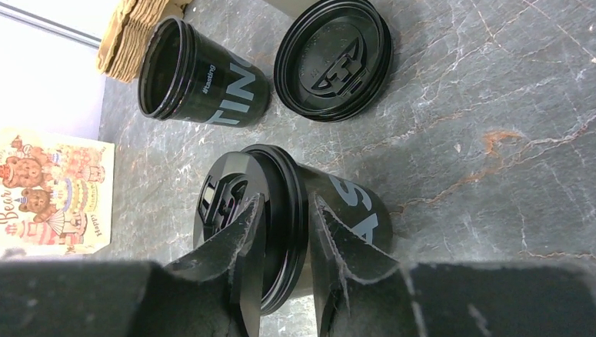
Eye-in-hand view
Tell me how far into the scene point [34, 232] sits, measured from the camera. Give it in cm.
54.4 cm.
What's the spatial distance between point [121, 29] and point [340, 85] in cm?
41.2 cm.
Which is closer: point [271, 50], point [121, 29]?
Point [271, 50].
For this image, determine the depth of point [227, 223]. Give it in cm.
18.3 cm.
Find the distance between point [271, 50] and point [584, 28]. Give it in cm.
25.4 cm.
